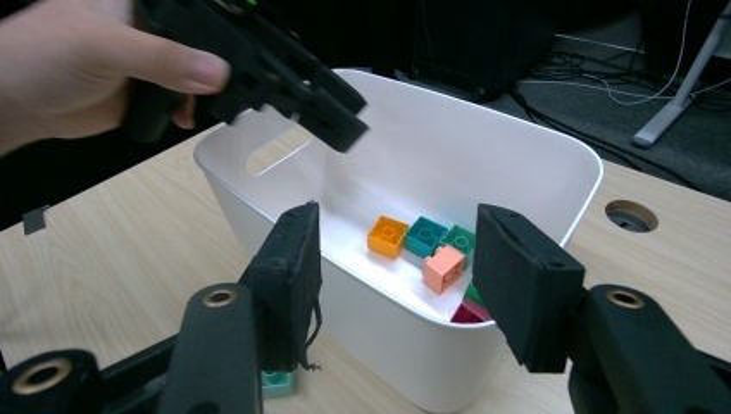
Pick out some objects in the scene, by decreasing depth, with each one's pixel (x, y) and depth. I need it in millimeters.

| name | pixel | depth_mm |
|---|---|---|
| teal toy block | [424, 235] | 372 |
| orange toy block | [387, 237] | 367 |
| teal toy block | [457, 237] | 360 |
| white plastic bin | [438, 157] | 355 |
| orange toy block | [442, 269] | 323 |
| teal toy block | [274, 383] | 287 |

